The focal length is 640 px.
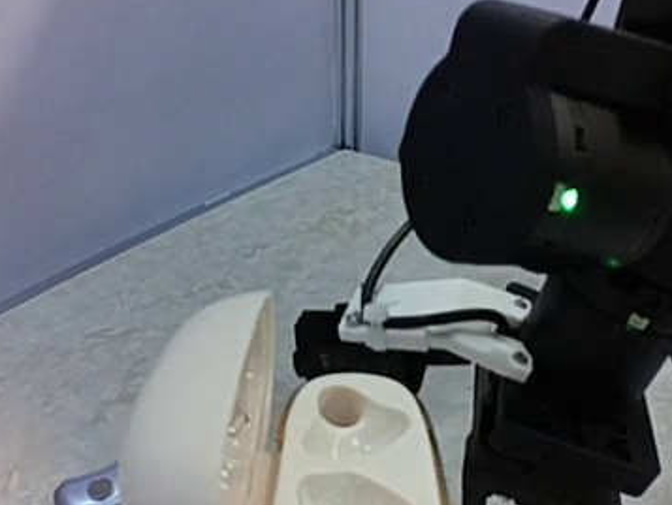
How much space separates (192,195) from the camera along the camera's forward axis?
79.6cm

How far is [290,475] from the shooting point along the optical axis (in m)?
0.08

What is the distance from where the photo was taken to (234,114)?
0.81 metres

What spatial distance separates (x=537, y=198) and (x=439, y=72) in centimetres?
4.9

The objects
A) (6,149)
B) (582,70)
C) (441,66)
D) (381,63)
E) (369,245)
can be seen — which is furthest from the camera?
(381,63)

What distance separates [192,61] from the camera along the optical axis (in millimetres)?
729

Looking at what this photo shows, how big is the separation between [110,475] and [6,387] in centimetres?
17.3

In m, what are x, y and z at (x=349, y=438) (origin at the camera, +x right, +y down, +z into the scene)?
(0.002, 0.027, 0.090)

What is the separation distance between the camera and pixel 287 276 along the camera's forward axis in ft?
2.09

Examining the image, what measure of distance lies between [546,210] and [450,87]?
0.04m

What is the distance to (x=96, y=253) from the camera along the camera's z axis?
0.70m

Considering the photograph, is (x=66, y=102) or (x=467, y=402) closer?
(x=467, y=402)

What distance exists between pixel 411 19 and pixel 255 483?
0.89 metres

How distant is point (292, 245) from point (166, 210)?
0.18m

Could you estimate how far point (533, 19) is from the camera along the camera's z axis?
13.9 cm

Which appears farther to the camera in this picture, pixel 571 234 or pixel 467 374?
pixel 467 374

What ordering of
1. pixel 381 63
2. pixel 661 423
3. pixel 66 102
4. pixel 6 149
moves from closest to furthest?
pixel 661 423
pixel 6 149
pixel 66 102
pixel 381 63

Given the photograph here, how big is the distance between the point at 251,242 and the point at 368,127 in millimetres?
390

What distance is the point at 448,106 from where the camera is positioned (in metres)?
0.16

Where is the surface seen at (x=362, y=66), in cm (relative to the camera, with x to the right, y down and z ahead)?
(4.0, -28.8, 96.8)

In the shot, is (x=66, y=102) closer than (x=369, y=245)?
Yes

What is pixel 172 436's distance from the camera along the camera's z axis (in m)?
0.07

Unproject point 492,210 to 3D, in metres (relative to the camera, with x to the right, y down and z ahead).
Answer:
(0.037, -0.010, 0.151)
